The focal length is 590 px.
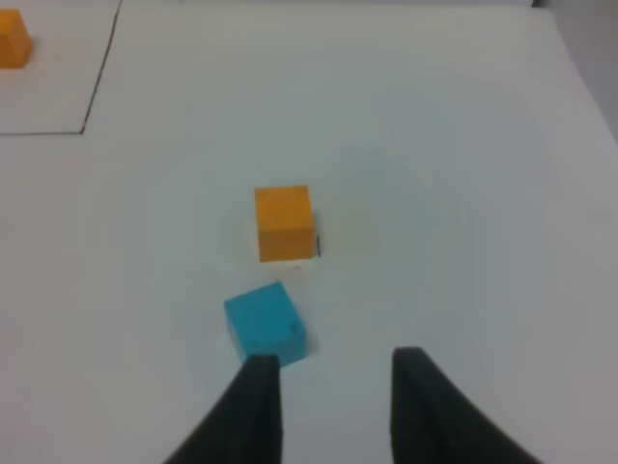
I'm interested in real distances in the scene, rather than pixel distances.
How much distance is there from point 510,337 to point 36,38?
536 millimetres

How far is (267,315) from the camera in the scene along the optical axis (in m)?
0.372

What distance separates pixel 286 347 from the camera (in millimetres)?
372

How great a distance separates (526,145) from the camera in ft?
1.783

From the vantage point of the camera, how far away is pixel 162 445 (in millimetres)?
354

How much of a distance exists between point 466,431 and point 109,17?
0.655m

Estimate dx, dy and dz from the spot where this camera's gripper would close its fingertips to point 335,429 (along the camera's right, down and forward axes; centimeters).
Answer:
(1.3, 9.1, 24.4)

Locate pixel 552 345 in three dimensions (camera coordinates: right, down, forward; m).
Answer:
(0.167, 0.078, 0.410)

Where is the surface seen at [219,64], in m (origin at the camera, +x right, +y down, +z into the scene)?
(-0.093, -0.170, 0.597)

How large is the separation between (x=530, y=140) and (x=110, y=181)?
375 mm

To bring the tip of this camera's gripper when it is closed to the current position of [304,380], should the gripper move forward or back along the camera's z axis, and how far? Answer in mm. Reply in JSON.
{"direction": "forward", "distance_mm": 265}

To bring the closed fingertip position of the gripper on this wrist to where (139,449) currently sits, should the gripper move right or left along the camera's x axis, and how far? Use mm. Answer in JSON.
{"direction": "left", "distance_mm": 104}

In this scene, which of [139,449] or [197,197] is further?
[197,197]

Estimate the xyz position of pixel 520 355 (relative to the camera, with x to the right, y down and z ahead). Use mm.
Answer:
(143, 83, 404)

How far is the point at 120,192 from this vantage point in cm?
48.0

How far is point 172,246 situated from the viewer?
17.67 inches

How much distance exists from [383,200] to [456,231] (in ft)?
0.210

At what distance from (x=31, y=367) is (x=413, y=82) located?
0.428 m

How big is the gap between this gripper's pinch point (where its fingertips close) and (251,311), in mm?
257

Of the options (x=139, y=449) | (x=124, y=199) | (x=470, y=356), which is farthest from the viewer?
(x=124, y=199)

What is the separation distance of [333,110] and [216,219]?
17.2 cm

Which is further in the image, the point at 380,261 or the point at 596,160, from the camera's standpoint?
the point at 596,160

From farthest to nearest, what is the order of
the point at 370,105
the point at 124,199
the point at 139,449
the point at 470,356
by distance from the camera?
the point at 370,105
the point at 124,199
the point at 470,356
the point at 139,449

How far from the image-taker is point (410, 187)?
50.2 centimetres

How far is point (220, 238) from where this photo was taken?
45.6 cm

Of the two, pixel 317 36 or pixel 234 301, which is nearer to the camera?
pixel 234 301

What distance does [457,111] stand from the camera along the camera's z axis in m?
0.569
